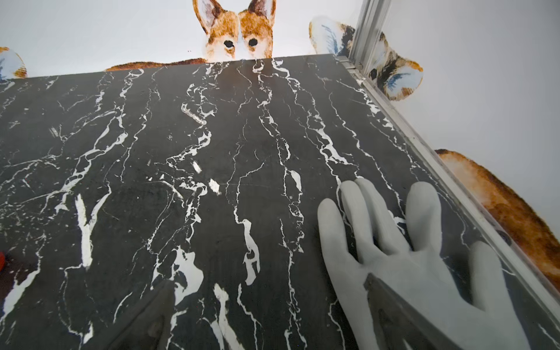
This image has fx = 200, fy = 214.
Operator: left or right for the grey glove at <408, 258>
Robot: right
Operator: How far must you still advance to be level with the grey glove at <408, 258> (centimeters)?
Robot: 4.1
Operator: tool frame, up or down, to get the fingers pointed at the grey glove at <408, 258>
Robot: down
